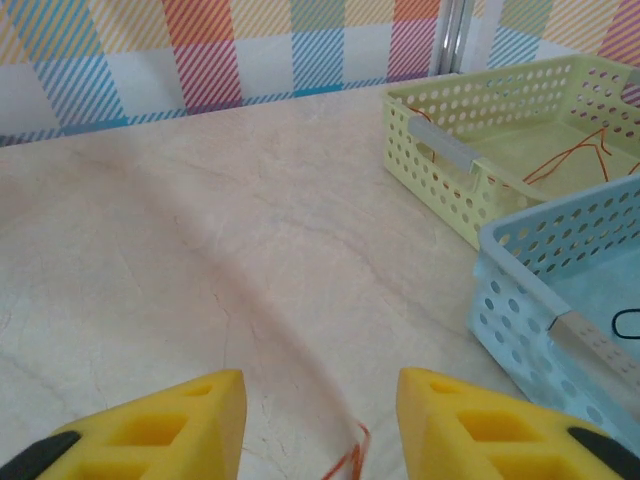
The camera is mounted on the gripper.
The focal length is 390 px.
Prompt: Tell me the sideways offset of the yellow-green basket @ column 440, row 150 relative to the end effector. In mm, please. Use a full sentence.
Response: Compared with the fingertips, the yellow-green basket @ column 440, row 150 sits off to the side by 95 millimeters to the right.

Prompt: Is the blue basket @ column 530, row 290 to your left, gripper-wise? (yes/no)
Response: No

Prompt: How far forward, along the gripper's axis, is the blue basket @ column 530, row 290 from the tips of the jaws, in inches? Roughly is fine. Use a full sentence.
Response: Counting only the direction the gripper points, the blue basket @ column 530, row 290 is ahead of the jaw tips by 3 inches.

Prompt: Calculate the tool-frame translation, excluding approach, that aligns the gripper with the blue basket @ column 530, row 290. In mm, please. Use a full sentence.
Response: The in-plane displacement from the gripper axis to the blue basket @ column 530, row 290 amounts to 100 millimeters to the right and 30 millimeters down.

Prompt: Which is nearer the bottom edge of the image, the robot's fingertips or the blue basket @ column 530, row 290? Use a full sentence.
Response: The robot's fingertips are nearer the bottom of the image than the blue basket @ column 530, row 290.

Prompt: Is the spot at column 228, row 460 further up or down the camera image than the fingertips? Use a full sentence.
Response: The spot at column 228, row 460 is further down in the camera image.

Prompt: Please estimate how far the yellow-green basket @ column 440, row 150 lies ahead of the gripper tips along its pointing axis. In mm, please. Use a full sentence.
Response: The yellow-green basket @ column 440, row 150 lies ahead of the gripper tips, along the gripper axis, by 239 millimeters.

